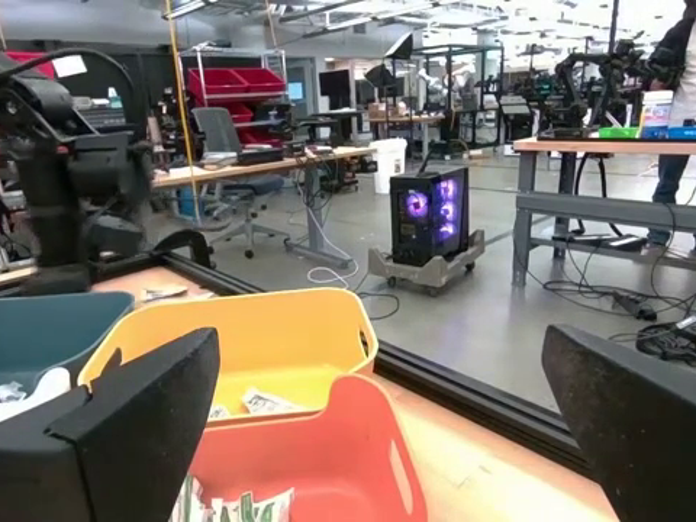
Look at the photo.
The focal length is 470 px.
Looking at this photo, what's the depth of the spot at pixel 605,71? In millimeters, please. The depth is 2124 mm.
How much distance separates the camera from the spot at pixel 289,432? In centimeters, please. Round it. The spot at pixel 289,432 sits about 31 cm away.
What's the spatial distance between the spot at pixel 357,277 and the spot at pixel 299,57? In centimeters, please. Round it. I get 294 cm.
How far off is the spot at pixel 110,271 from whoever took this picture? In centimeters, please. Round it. It's roughly 77 cm from the lens.
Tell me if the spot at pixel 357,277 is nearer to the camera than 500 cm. Yes.
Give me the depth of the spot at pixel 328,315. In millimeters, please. Maybe 434 mm.
